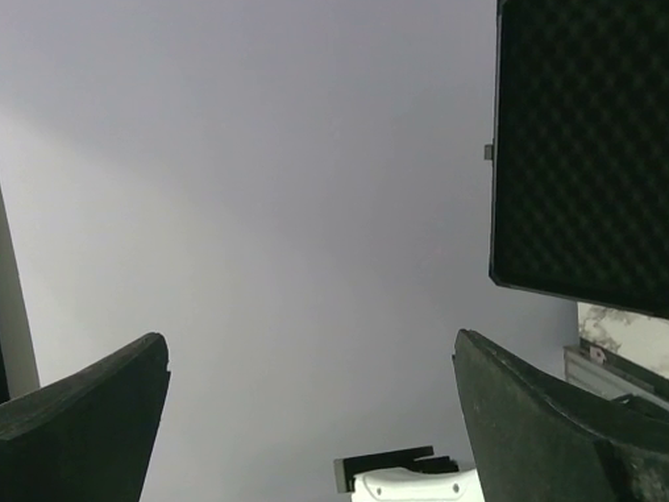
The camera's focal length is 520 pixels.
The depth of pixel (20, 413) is 8.6 centimeters.
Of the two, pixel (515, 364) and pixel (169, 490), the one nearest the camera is pixel (515, 364).
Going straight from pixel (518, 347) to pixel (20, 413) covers 91.2 centimeters.
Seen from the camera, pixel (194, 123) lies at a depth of 83.4 centimeters.
